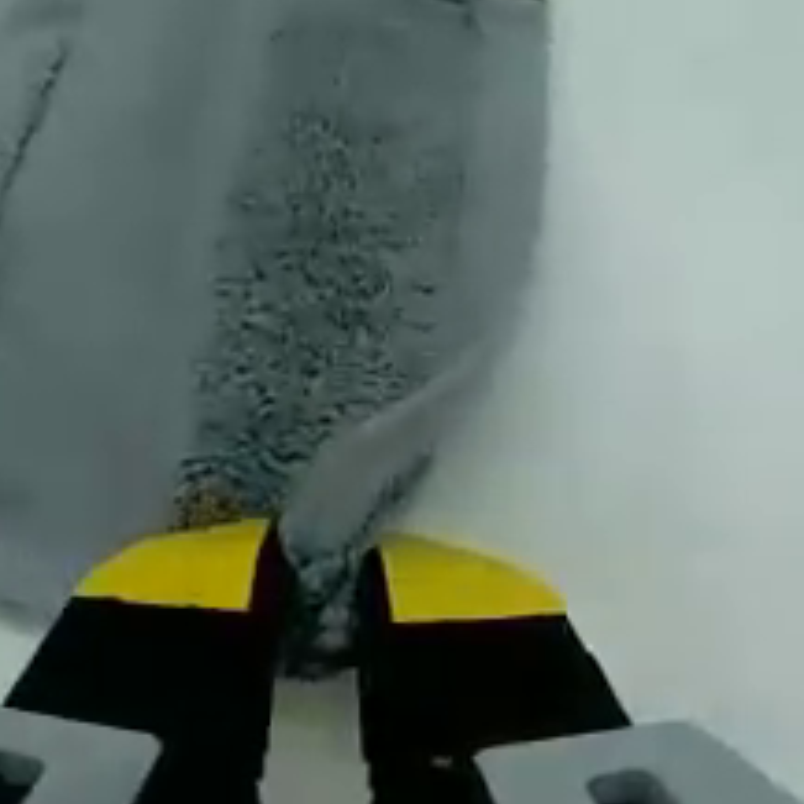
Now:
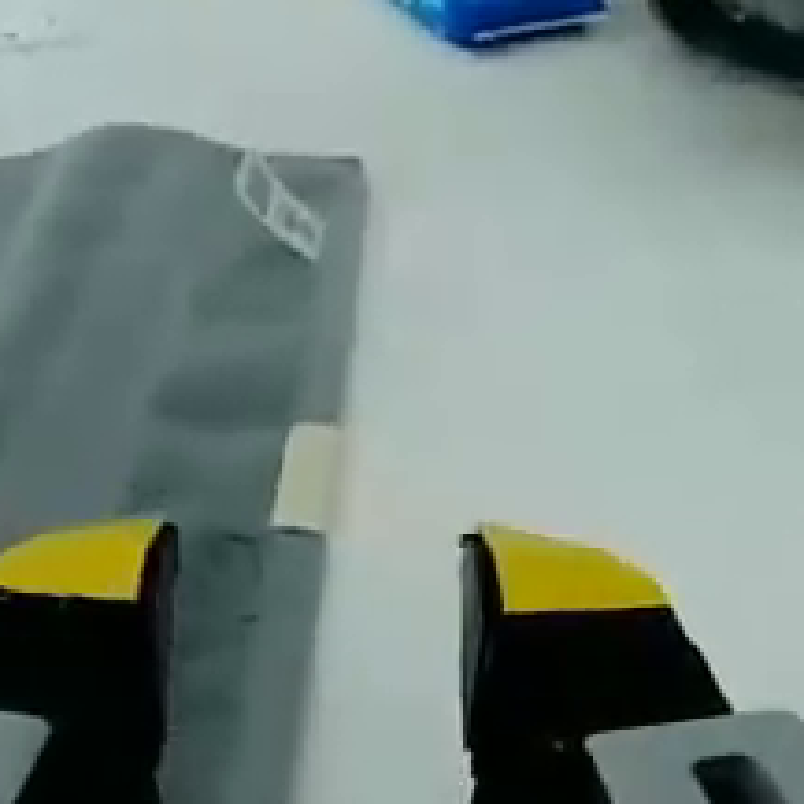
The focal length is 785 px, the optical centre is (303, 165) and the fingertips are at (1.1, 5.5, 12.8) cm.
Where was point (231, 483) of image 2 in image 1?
out of view
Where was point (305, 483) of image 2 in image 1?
out of view
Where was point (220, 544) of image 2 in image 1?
[421, 2]
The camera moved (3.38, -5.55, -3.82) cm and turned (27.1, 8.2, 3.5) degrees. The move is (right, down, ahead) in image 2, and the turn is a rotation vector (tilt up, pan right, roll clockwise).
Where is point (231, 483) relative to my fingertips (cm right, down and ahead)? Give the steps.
Same point in image 1: out of view, so can't triangulate
Depth by eye ~ 22.3 cm
Right of the camera ~ -2.2 cm
Down from the camera ~ 9.6 cm
Offset = (right, down, depth) - fingertips = (-2.2, 9.6, 22.3) - (1.1, 5.5, 12.8) = (-3.3, 4.1, 9.5) cm
Between the fingers? no
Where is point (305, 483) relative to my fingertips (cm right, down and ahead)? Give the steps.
Same point in image 1: out of view, so can't triangulate
Depth by eye ~ 22.1 cm
Right of the camera ~ 0.1 cm
Down from the camera ~ 9.5 cm
Offset = (right, down, depth) - fingertips = (0.1, 9.5, 22.1) - (1.1, 5.5, 12.8) = (-1.0, 4.0, 9.3) cm
Between the fingers? no
